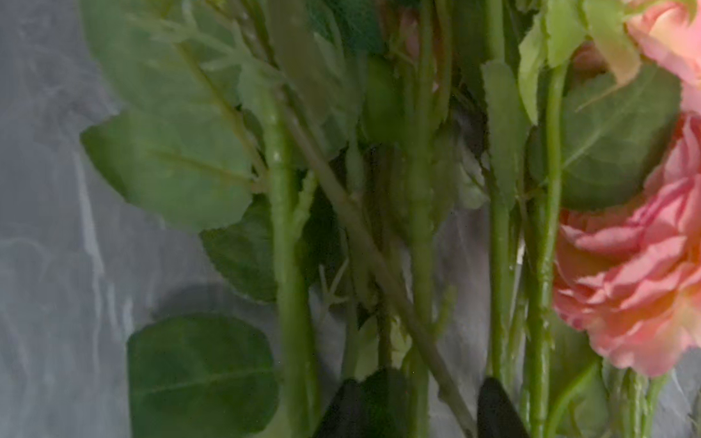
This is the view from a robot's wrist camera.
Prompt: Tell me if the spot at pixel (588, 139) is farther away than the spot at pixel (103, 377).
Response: No

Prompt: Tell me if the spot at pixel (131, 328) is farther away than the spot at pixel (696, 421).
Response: No

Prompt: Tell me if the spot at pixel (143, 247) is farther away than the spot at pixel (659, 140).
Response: Yes

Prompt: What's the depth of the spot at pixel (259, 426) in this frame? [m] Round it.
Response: 0.13 m

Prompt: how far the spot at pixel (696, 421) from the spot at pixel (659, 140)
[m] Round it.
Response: 0.19 m

